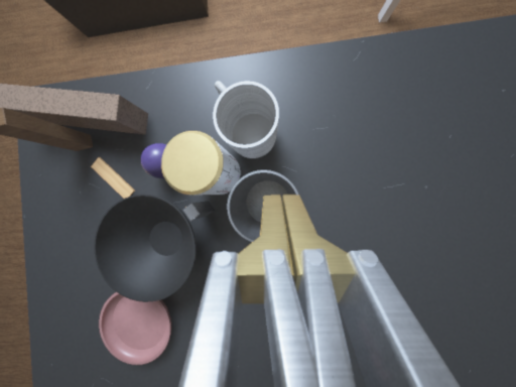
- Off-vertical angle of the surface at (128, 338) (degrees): 90
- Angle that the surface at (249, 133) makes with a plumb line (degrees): 90
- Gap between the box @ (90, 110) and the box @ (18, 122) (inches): 0.5
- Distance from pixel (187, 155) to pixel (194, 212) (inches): 3.3
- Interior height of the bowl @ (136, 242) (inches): 2.2
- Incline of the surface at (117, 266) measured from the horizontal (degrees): 56
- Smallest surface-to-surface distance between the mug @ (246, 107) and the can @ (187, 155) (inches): 0.3
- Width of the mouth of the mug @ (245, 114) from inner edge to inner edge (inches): 3.0
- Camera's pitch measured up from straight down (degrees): 5
